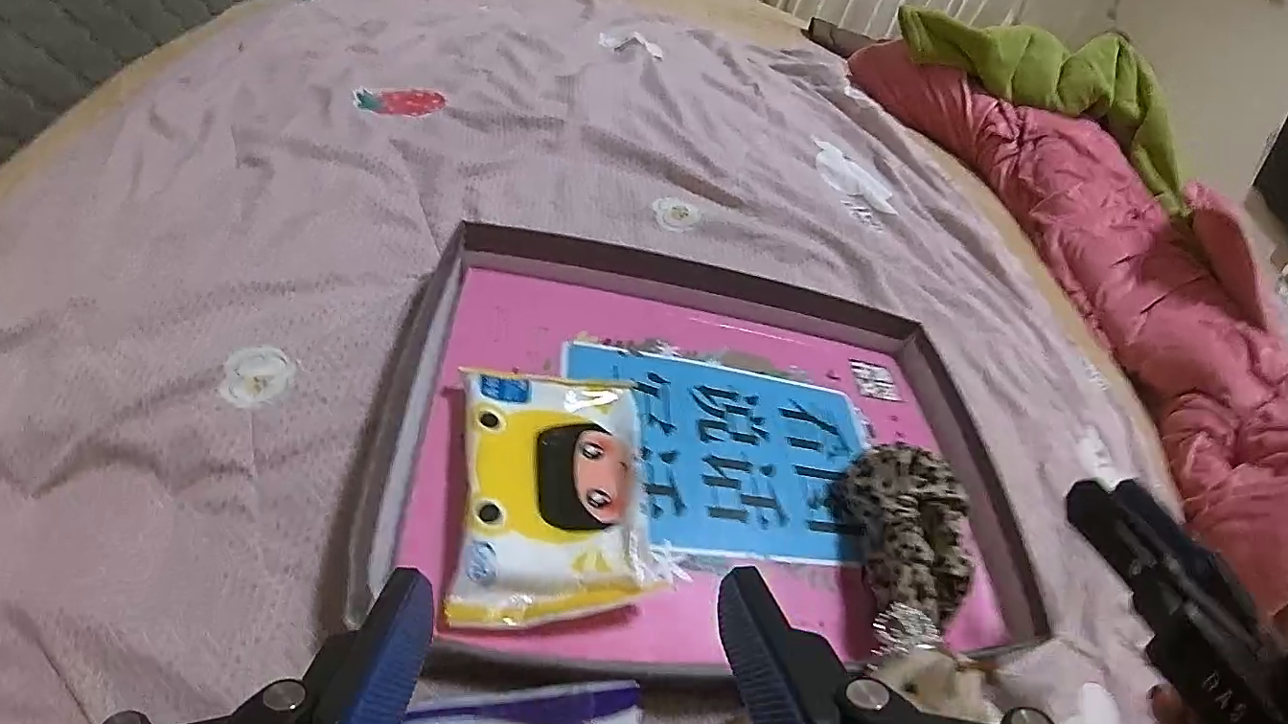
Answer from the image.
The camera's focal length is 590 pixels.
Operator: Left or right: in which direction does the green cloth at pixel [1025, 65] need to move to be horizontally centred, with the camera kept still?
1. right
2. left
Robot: 2.
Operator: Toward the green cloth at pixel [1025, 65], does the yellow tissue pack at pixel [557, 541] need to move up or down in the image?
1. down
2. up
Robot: 2.
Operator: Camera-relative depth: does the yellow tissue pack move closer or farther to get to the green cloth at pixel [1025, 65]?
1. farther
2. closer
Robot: 1.
